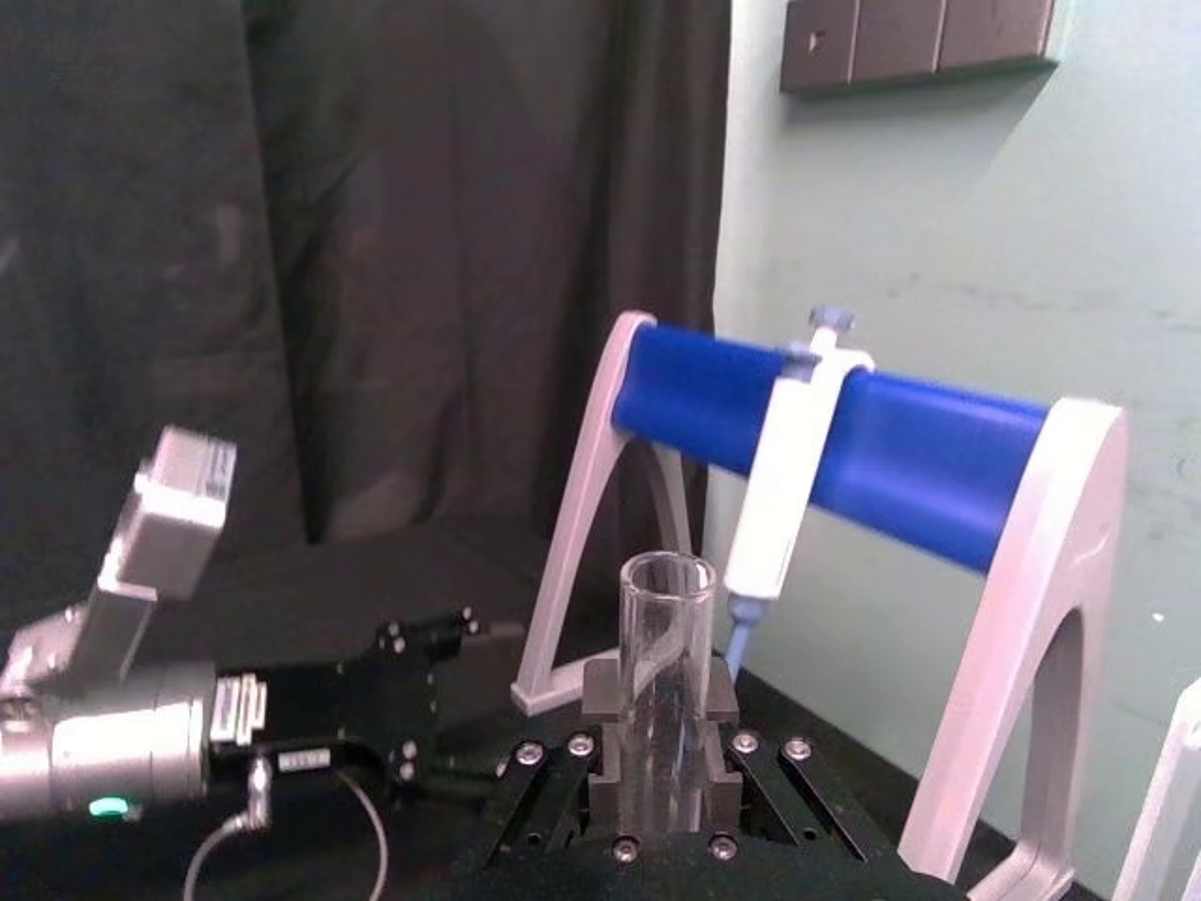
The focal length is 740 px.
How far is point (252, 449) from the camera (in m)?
0.695
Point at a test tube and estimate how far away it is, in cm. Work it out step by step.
Position in the image: (672, 686)
Endpoints: (622, 692), (706, 695)
Apparent size = sqrt((706 - 622)^2 + (695 - 692)^2) = 84 px
Real size: about 1.6 cm
Distance = focal length * real size / apparent size = 740 * 1.6 / 84 = 14.1 cm
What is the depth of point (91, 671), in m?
0.265
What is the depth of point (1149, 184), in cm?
56.8
